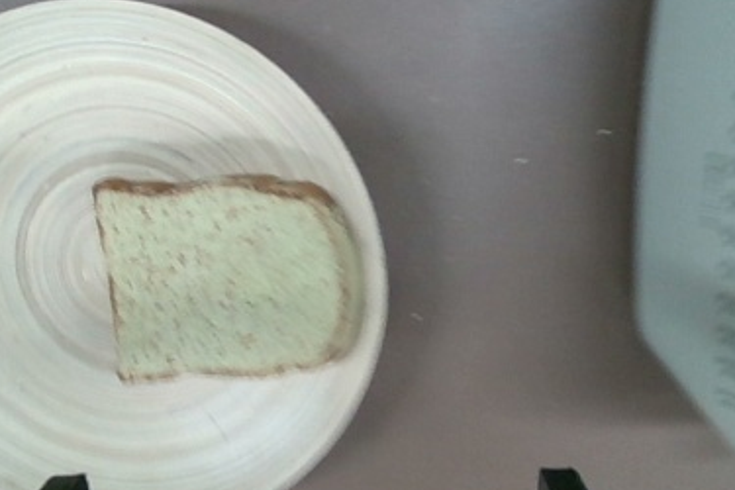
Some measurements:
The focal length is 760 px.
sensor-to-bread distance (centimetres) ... 42
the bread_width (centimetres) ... 15
